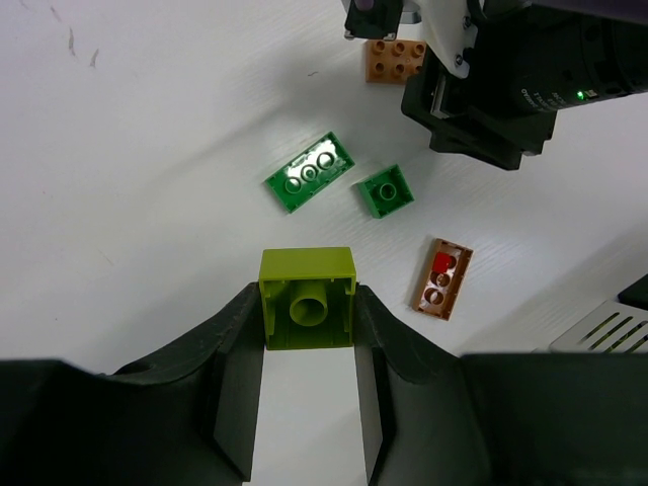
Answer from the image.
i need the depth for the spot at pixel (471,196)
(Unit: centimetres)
That's 33.9 centimetres.

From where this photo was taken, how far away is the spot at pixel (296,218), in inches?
The depth is 12.4 inches.

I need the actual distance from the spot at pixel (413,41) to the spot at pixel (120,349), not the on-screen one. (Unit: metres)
About 0.329 metres, straight-line.

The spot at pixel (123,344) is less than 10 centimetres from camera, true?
No.

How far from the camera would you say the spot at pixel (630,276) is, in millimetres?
Roughly 377 millimetres.

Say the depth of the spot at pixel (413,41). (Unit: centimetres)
The depth is 30.8 centimetres.

